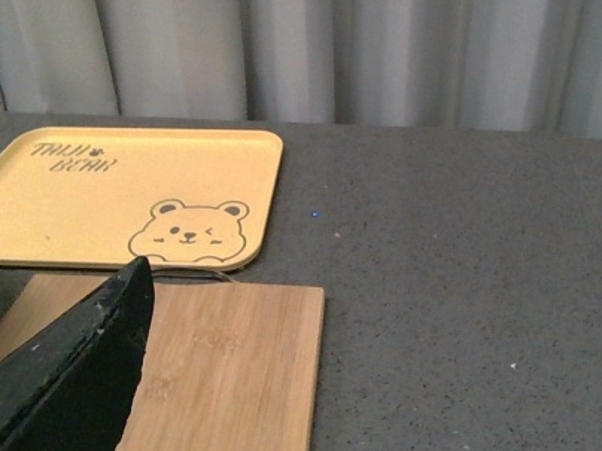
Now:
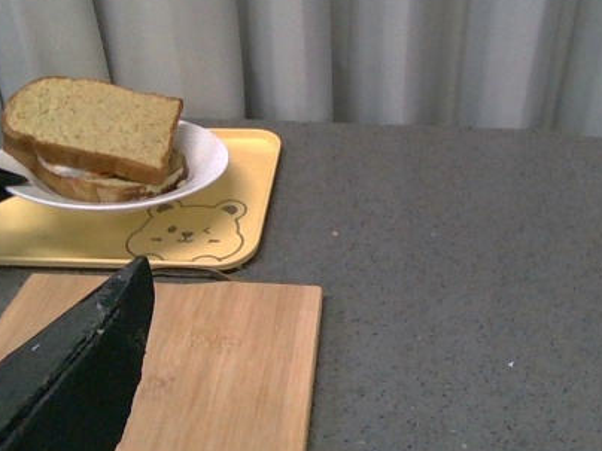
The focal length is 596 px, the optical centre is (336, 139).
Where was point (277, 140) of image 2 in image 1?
[279, 141]
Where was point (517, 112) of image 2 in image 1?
[519, 114]
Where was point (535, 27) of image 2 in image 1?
[537, 29]
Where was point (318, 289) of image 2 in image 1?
[320, 290]
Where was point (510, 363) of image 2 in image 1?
[512, 365]
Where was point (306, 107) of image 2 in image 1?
[308, 109]
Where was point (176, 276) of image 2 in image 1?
[179, 276]
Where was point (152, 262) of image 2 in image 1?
[154, 263]
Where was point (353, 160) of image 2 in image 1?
[355, 161]
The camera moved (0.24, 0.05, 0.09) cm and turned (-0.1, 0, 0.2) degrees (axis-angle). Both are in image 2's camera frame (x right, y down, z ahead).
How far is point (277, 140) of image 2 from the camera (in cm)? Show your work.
Same point in image 1: (279, 141)
Lens distortion: small
Corrected for the turn = (279, 141) rotated by (0.1, 0, -0.2) degrees = (279, 140)
Disparity in x = 279 - 277 = 2 px, too small to triangulate
Depth by eye ~ 66.4 cm
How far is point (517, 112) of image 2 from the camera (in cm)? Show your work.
Same point in image 1: (519, 114)
Lens distortion: small
Corrected for the turn = (519, 114) rotated by (0.1, 0, -0.2) degrees = (519, 112)
Disparity in x = 519 - 517 = 2 px, too small to triangulate
Depth by eye ~ 70.3 cm
